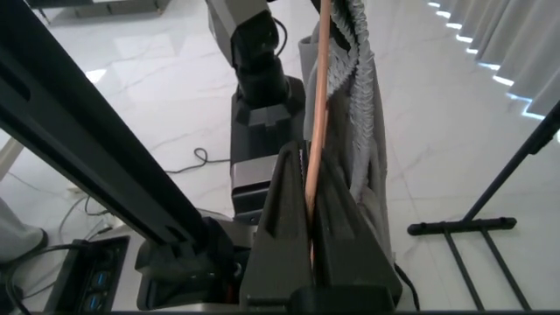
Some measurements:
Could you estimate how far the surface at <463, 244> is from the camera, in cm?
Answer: The distance from the camera to the surface at <463, 244> is 108.1 cm.
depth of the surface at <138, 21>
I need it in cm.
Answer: The distance from the camera to the surface at <138, 21> is 277.9 cm.
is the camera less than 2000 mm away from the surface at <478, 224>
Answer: yes
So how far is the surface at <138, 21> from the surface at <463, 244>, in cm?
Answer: The estimated distance from the surface at <463, 244> to the surface at <138, 21> is 319.3 cm.
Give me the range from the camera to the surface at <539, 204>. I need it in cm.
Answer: The camera is separated from the surface at <539, 204> by 116.8 cm.
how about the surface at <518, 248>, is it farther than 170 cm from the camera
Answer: no
